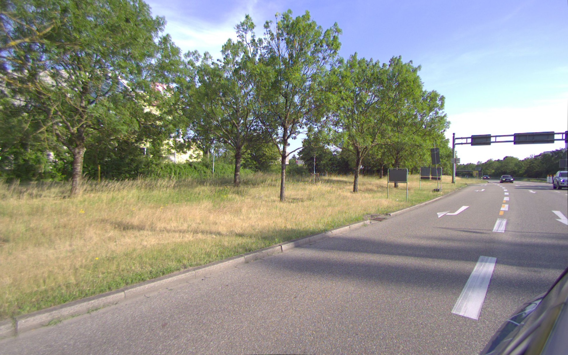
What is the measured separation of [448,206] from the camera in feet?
42.9

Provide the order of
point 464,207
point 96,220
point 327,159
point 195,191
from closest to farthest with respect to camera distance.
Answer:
point 96,220 → point 464,207 → point 195,191 → point 327,159

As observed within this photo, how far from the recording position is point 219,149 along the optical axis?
3571 centimetres

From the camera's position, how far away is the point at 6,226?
7.52m

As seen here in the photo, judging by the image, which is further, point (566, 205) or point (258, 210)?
point (566, 205)

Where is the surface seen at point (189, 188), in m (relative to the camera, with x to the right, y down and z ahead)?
(-4.96, 0.78, 16.10)

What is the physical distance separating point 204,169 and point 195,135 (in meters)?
11.2

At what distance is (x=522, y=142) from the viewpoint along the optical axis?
4019cm

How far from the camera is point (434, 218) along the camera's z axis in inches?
388

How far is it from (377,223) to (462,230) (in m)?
2.20

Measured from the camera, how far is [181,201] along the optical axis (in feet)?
39.8

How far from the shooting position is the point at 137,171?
28122mm

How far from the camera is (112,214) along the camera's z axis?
8898mm

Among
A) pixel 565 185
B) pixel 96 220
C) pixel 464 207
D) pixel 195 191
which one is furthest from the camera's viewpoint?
pixel 565 185

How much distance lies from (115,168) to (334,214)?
24.0 metres

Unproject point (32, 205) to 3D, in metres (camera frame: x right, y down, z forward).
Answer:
(-8.32, 1.03, 9.88)

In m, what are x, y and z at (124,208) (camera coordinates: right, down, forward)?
(-5.30, 1.12, 10.04)

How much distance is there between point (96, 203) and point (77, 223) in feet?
9.71

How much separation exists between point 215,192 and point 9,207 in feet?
24.1

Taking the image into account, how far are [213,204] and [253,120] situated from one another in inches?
366

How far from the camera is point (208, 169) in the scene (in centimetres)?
3381

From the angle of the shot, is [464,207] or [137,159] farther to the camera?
[137,159]
